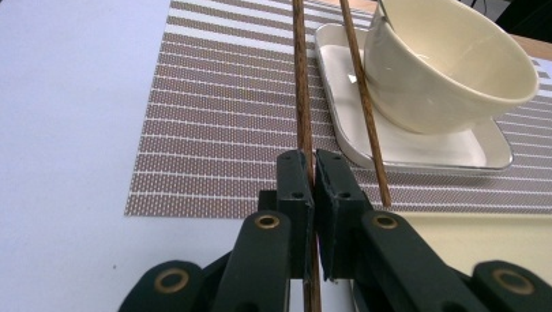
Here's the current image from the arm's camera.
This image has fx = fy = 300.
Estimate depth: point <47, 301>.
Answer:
around 5 inches
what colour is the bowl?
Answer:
the bowl is a cream colour.
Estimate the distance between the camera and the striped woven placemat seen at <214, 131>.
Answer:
around 7 inches
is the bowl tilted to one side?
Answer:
yes, the bowl is tilted.
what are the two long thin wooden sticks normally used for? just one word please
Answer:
eating
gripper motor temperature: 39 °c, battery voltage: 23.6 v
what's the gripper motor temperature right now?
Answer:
the gripper motor is at 39 °c.
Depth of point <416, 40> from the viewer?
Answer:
around 10 inches
